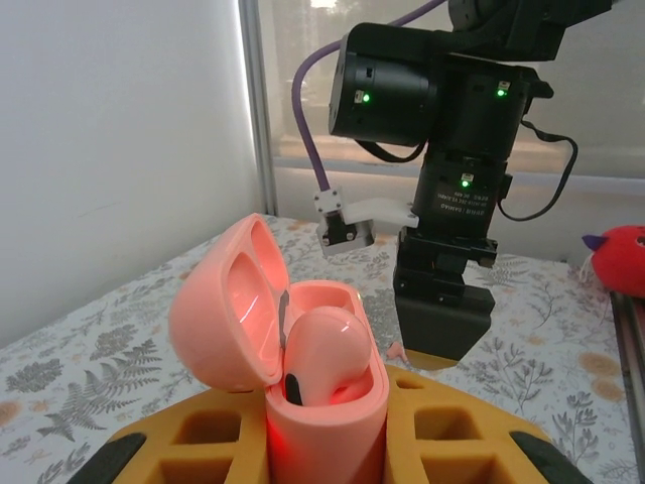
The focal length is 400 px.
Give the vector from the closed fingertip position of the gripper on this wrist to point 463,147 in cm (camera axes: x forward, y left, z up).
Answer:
(14.9, -8.7, 9.3)

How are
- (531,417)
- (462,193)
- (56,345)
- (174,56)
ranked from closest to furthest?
(462,193)
(531,417)
(56,345)
(174,56)

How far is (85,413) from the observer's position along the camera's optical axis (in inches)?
16.38

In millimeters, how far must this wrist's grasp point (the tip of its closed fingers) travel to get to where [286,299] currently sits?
24

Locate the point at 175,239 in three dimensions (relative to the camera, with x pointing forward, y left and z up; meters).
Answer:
(0.805, 0.289, 0.005)

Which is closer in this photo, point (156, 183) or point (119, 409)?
point (119, 409)

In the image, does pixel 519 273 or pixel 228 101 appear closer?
pixel 519 273

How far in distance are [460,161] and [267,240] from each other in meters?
0.181

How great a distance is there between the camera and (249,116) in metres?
0.910

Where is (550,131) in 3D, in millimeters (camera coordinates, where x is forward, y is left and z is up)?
(694, -411, 195)

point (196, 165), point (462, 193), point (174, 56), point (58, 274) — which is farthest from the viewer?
point (196, 165)

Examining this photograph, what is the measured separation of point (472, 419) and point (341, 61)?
22.6 cm

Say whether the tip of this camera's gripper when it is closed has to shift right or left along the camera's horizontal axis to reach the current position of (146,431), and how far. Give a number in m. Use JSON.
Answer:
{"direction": "left", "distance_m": 0.031}

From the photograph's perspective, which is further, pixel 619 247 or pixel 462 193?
pixel 619 247

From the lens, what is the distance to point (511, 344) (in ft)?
1.567

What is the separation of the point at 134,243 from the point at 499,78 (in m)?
0.670

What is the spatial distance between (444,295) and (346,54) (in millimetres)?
158

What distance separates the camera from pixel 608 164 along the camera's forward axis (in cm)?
67.2

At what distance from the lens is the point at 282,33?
2.767 ft

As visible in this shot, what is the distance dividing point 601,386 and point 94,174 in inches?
29.29

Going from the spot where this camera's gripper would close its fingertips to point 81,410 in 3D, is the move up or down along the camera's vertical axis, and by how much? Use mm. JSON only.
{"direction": "down", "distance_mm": 146}

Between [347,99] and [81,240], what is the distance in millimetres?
574

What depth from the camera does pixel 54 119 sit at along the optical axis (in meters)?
0.574

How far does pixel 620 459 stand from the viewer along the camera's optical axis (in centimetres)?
33.7

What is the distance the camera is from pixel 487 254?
254mm

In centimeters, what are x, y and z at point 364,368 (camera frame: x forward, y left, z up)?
(7.9, -0.9, -2.5)

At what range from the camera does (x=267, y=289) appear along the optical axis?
9.5 cm
